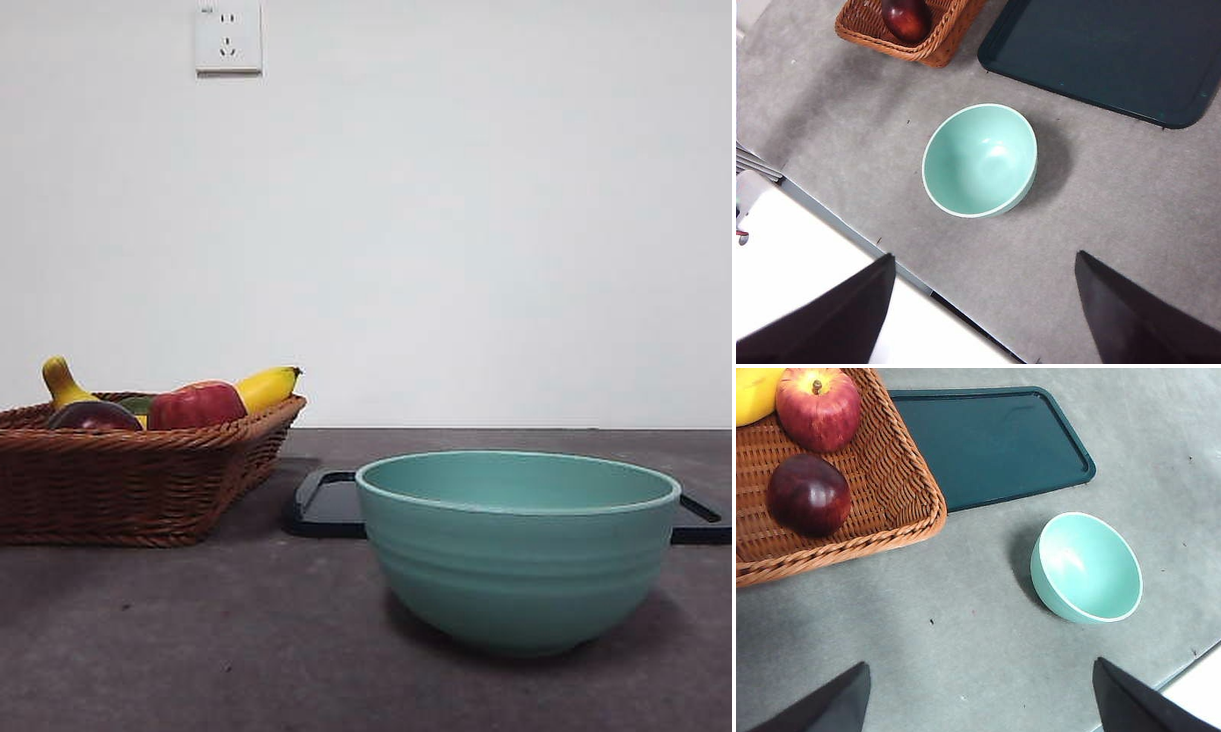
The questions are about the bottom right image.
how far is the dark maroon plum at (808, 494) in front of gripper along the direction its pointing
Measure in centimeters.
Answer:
19.3 cm
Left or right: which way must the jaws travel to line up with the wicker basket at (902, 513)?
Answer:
left
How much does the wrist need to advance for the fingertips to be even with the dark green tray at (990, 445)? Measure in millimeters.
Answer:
408 mm
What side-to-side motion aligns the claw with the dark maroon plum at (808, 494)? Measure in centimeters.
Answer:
13.0 cm to the left
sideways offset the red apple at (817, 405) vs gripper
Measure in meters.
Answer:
0.136 m to the left
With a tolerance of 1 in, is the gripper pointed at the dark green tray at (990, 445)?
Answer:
no
